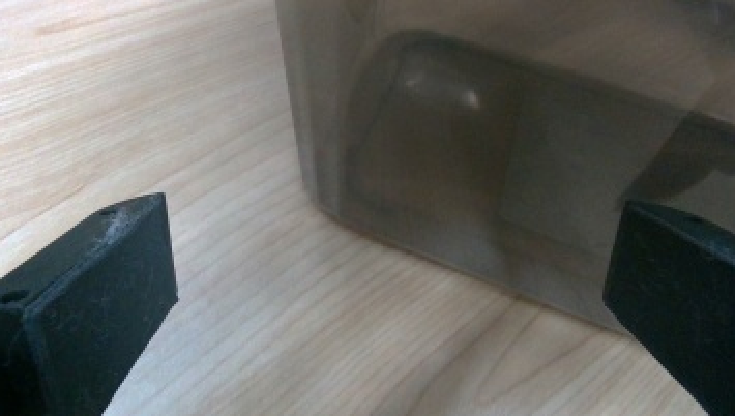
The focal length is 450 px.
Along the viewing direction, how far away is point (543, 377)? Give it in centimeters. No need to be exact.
14 cm
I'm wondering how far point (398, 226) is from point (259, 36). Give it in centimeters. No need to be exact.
12 cm
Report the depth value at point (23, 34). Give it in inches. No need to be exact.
7 in
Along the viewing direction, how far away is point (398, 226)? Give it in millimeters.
149 mm
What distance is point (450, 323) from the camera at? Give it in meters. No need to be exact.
0.14 m
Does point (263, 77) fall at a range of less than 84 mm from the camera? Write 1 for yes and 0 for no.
0
